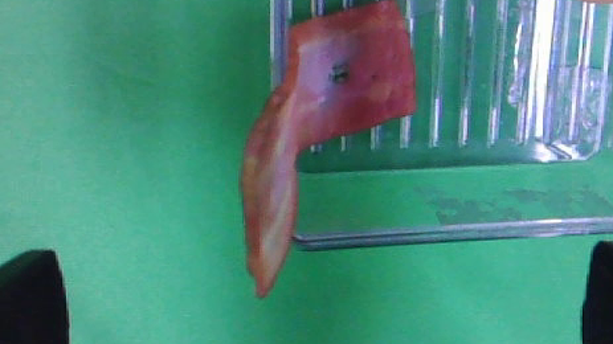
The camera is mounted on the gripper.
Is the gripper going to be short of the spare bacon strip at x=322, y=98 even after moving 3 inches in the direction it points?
Yes

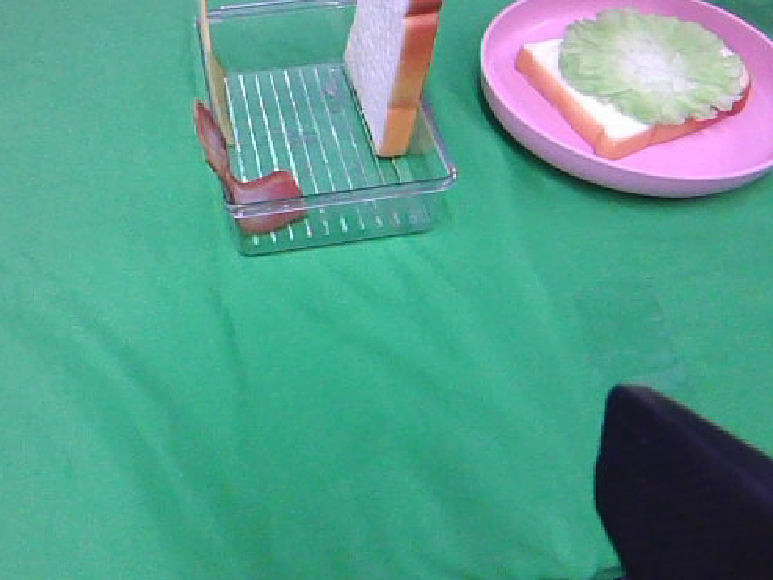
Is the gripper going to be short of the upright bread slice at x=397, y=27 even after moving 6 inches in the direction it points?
Yes

